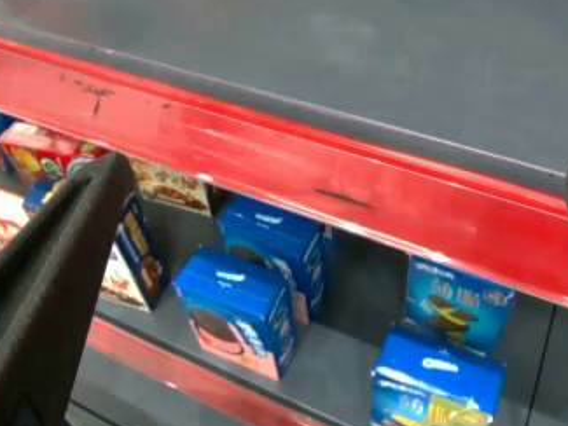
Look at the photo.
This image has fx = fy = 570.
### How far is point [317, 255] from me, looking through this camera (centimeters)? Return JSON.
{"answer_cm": 58.9}

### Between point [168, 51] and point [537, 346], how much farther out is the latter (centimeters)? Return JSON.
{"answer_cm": 31.3}

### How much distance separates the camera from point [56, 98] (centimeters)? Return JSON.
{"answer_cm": 30.8}

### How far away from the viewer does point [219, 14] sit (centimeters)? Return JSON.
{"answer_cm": 30.0}

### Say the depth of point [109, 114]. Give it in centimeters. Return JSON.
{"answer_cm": 29.5}

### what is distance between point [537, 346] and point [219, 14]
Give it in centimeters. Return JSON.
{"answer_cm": 48.9}

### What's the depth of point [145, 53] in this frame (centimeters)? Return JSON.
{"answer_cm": 28.5}

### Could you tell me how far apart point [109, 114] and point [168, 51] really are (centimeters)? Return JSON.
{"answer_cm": 4.5}

